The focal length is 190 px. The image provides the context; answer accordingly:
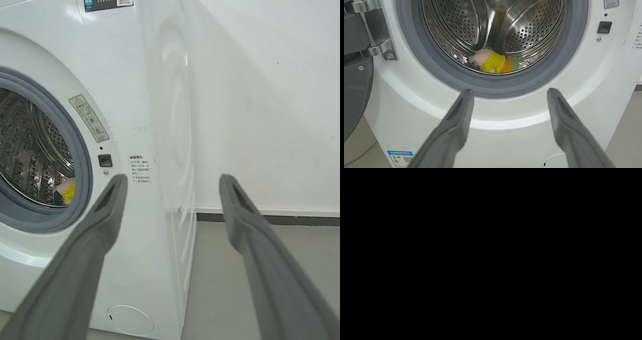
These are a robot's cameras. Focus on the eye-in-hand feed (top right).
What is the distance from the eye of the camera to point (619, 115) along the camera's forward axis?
15.82 inches

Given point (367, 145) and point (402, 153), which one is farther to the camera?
point (367, 145)

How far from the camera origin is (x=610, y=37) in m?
0.326

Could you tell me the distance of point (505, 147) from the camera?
0.486m

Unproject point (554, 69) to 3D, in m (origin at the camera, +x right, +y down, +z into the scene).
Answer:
(0.126, -0.029, 0.374)

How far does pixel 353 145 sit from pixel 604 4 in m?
0.911

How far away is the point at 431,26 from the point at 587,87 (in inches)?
15.29

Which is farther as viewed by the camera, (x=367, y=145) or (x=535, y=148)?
(x=367, y=145)

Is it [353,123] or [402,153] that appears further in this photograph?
[402,153]

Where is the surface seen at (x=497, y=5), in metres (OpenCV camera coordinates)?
(0.015, -0.292, 0.693)

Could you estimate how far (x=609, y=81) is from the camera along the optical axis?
14.00 inches

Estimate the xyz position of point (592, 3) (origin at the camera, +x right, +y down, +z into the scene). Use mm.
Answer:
(172, -140, 301)

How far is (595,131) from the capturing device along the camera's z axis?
43.4 cm

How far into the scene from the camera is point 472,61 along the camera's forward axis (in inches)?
22.83

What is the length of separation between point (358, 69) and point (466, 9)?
46.8cm

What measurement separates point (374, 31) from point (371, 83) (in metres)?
0.098

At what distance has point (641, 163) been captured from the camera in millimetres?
590

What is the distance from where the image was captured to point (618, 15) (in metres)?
0.303

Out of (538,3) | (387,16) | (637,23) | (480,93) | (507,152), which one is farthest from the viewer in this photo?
(538,3)

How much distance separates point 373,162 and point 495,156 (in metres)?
0.448

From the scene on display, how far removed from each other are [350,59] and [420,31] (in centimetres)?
12.8

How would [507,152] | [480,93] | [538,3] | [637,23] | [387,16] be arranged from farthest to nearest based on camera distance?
[538,3]
[507,152]
[480,93]
[387,16]
[637,23]

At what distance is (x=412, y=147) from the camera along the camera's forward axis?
0.510 metres
